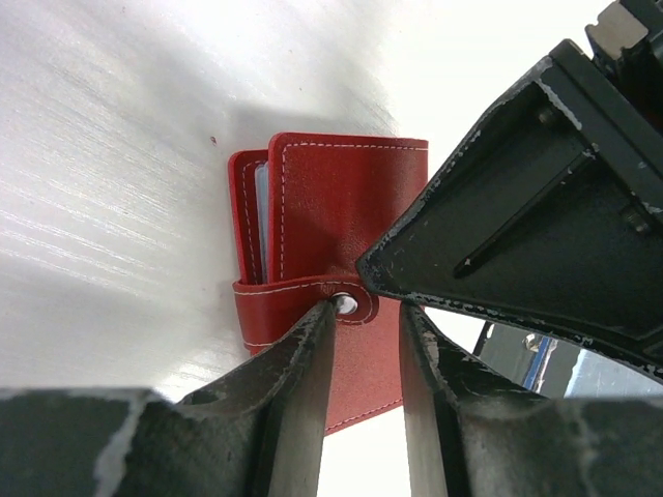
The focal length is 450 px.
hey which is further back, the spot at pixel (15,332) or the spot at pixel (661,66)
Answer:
the spot at pixel (15,332)
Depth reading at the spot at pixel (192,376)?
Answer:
14.9 centimeters
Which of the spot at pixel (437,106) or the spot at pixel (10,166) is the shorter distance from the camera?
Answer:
the spot at pixel (10,166)
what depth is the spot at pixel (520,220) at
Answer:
10.7 centimeters
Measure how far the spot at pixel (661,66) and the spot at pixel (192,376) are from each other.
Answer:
14.8 centimeters
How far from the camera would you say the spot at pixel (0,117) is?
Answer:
11.1 centimeters
